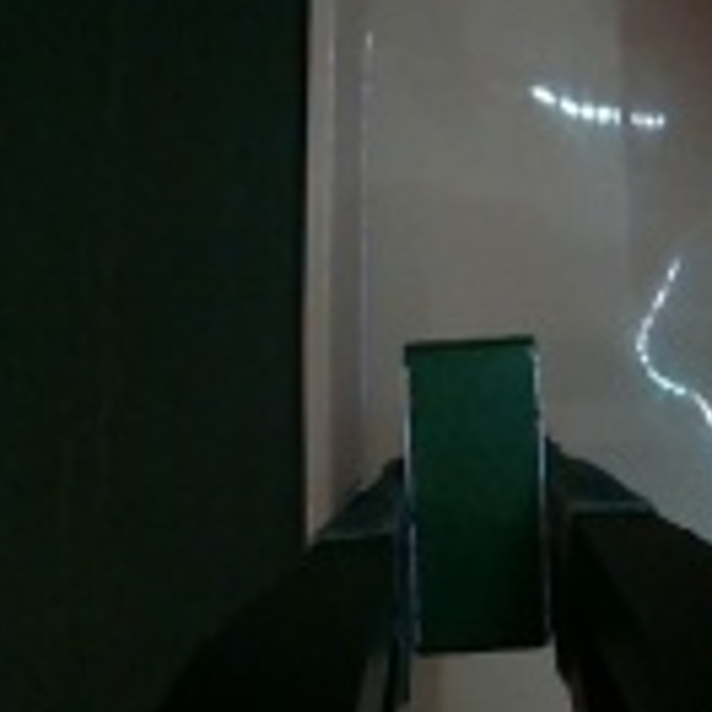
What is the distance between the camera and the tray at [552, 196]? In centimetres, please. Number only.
21.1
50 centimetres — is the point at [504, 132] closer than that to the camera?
Yes
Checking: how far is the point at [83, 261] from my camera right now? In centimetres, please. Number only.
23.4
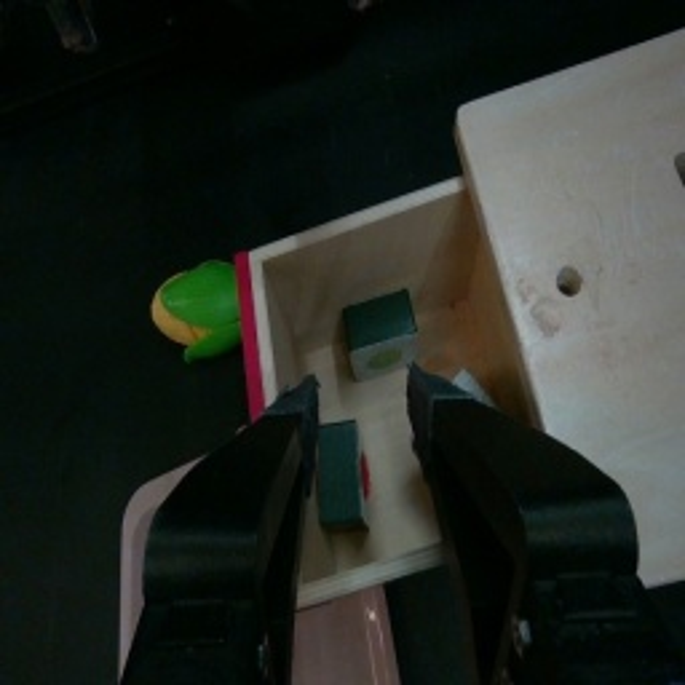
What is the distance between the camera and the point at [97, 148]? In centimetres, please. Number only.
36.3
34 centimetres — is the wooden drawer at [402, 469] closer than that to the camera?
Yes
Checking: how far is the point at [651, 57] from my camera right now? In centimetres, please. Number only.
16.2
